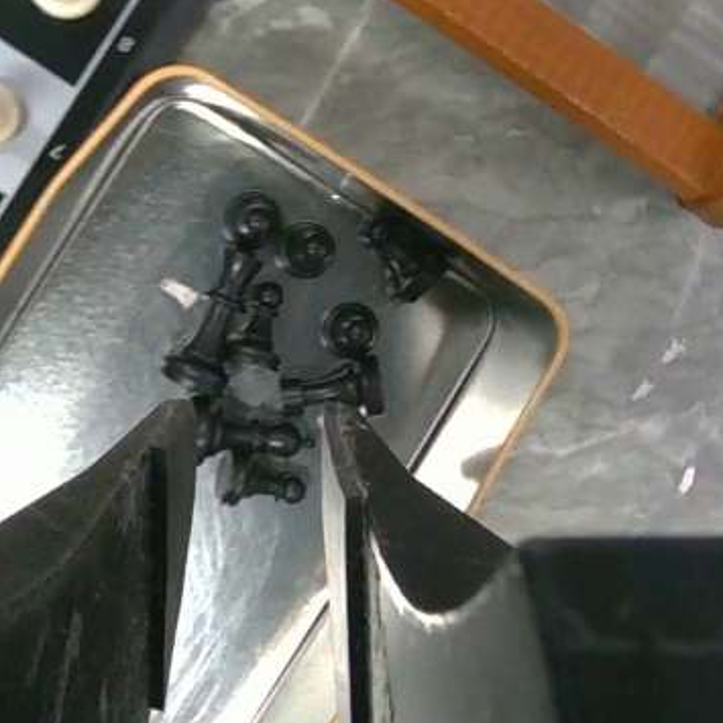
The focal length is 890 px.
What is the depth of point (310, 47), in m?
0.244
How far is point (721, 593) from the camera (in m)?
0.034
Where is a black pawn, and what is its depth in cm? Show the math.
Position in the image: (253, 339)
Opposite edges: (251, 366), (257, 285)
Size in the image = sqrt((257 - 251)**2 + (366 - 285)**2) = 81 px
Physical size ~ 2.2 cm
Distance = focal length * physical size / size in the image = 890 * 2.2 / 81 = 24.2 cm
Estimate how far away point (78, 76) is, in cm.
22.0
